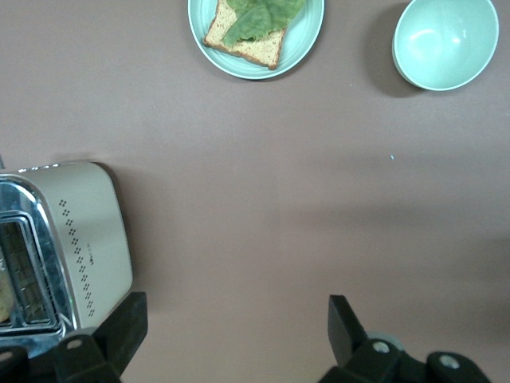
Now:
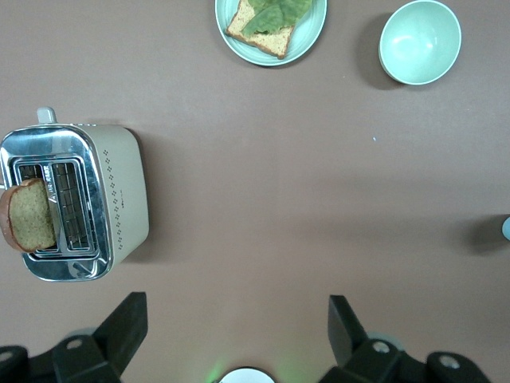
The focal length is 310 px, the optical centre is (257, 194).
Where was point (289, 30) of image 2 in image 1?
[280, 34]
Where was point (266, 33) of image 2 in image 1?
[252, 40]
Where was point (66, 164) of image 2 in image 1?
[11, 224]
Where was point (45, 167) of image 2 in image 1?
out of view
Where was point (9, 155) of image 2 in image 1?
out of view
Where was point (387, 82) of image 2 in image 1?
[404, 88]
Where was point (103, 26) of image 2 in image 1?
[61, 46]
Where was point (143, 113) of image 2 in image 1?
[115, 144]
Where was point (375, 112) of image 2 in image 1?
[392, 126]
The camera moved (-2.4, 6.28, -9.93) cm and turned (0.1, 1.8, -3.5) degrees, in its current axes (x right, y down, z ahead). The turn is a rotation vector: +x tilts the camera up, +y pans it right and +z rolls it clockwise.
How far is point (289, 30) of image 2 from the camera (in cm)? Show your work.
Match in image 1: (280, 34)
Lens distortion: small
With the camera's turn undone = (280, 34) rotated by (-0.1, -1.8, 3.5) degrees = (280, 36)
Shift in x = 280 - 289 = -9 px, too small to triangulate
Depth by eye ~ 55.1 cm
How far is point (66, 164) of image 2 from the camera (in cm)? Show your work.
Match in image 1: (11, 224)
Lens distortion: small
With the camera's turn undone = (11, 224) rotated by (-0.1, -1.8, 3.5) degrees = (-7, 210)
Shift in x = -7 - 66 = -73 px
Pixels from centre = -7 - 257 = -264 px
Depth = (focal length * move right - pixels from centre * move ahead) / shift = (310 * (-2.4) - (-264) * (-9.93)) / (-73) = (-744 - 2621.52) / (-73) = -3365.52 / (-73) = 46.1 cm
